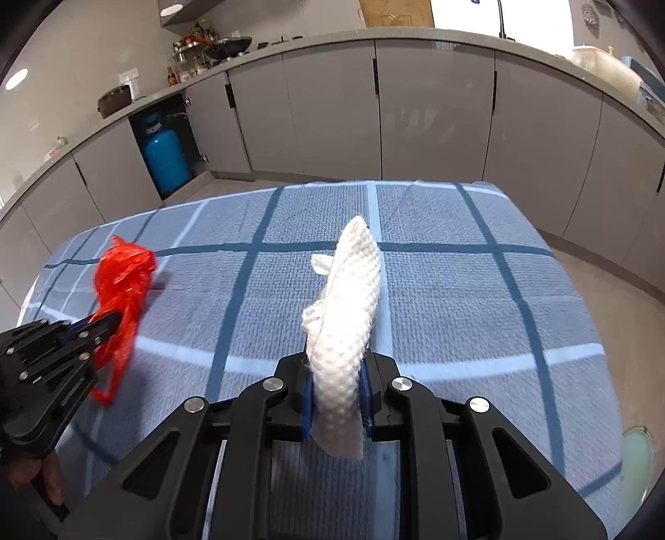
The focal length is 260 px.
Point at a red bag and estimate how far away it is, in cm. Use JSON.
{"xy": [122, 274], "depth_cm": 15.4}
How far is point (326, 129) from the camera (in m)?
1.003
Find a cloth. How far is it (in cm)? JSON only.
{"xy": [457, 299], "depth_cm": 16.1}
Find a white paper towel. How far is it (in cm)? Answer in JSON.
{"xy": [347, 299], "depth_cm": 11.2}
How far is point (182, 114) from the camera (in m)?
1.307
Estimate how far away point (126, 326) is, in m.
0.153
